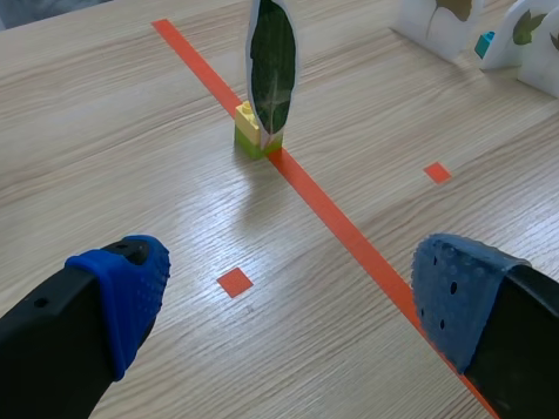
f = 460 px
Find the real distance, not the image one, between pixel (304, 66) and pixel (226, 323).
They're about 296 mm apart.
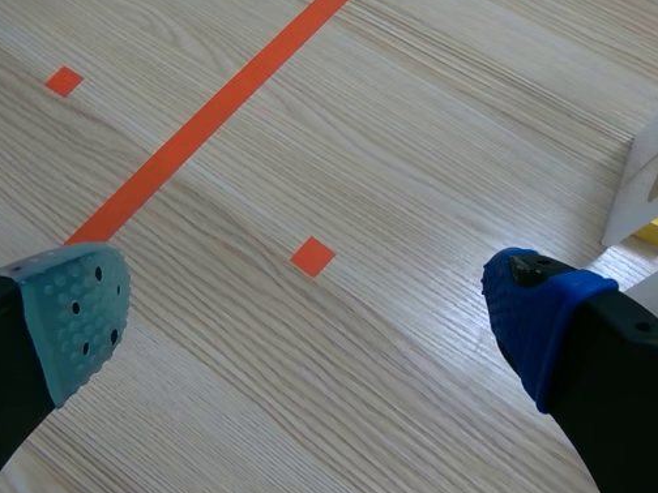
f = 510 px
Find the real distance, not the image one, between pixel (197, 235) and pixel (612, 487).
They're about 270 mm apart.
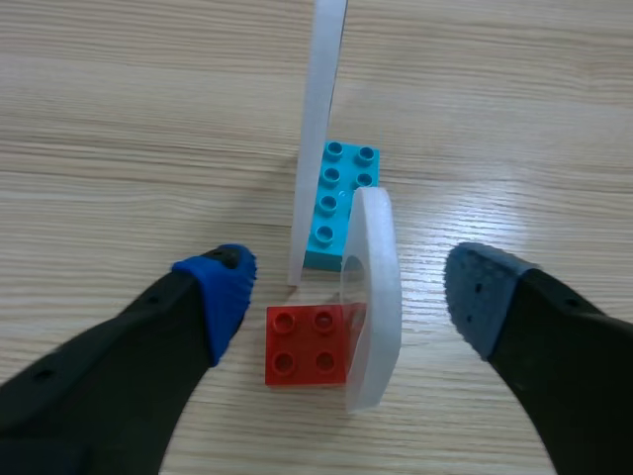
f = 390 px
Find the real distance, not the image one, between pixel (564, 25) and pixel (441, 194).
They're about 185 mm apart.
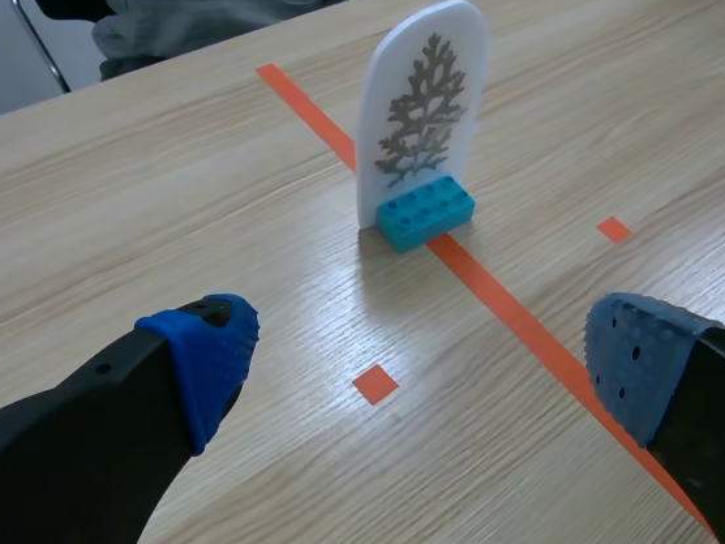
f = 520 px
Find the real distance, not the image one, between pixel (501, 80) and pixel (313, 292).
They're about 284 mm apart.
